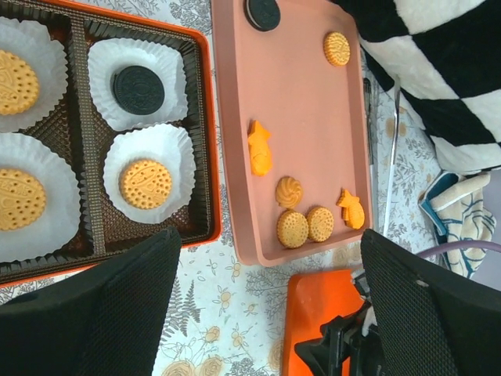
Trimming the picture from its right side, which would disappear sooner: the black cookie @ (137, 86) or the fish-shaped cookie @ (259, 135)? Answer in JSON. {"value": "the fish-shaped cookie"}
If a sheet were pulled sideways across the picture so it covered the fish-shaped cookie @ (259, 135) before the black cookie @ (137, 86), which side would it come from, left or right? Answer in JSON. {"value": "right"}
